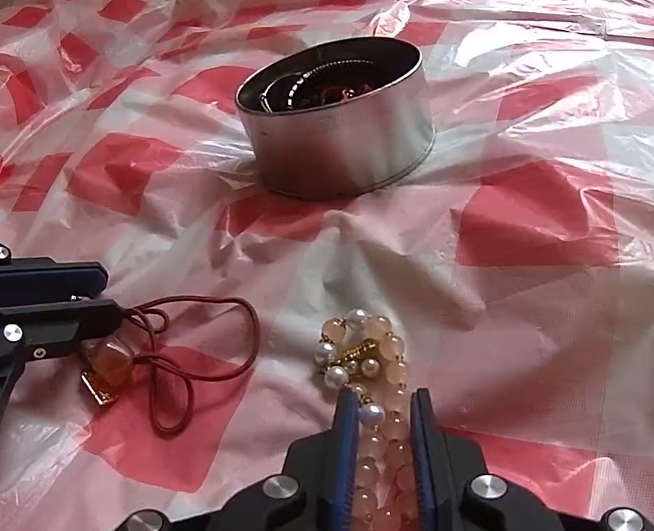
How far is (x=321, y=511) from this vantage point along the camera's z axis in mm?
75

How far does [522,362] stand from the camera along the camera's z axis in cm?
11.7

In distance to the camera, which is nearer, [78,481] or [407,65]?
[78,481]

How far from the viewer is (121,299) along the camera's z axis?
6.86 inches

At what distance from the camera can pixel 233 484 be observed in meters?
0.117

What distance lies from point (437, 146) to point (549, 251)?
0.096 meters

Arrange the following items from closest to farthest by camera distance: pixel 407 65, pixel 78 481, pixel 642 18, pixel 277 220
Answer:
pixel 78 481, pixel 277 220, pixel 407 65, pixel 642 18

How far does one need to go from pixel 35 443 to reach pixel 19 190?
234 mm

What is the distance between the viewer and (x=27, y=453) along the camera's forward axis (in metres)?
0.126

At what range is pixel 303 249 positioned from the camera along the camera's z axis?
0.555 feet

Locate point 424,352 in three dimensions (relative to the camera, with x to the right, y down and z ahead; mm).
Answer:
(30, 27, 132)

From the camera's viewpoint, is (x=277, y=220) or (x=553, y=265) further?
(x=277, y=220)

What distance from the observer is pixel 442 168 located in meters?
0.191

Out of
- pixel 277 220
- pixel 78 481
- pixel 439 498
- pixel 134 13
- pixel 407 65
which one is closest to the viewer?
pixel 439 498

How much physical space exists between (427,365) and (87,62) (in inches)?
21.52

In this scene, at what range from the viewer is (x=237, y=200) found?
0.669ft

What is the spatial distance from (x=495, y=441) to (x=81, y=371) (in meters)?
0.151

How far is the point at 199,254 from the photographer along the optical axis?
18.5 cm

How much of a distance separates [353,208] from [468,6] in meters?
0.280

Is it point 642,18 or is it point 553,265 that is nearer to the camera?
point 553,265

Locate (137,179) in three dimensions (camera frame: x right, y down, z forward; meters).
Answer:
(-0.102, -0.047, 0.219)

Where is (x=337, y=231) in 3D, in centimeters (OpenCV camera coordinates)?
(0.4, -1.3, 16.8)

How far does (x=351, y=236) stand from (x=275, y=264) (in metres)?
0.031
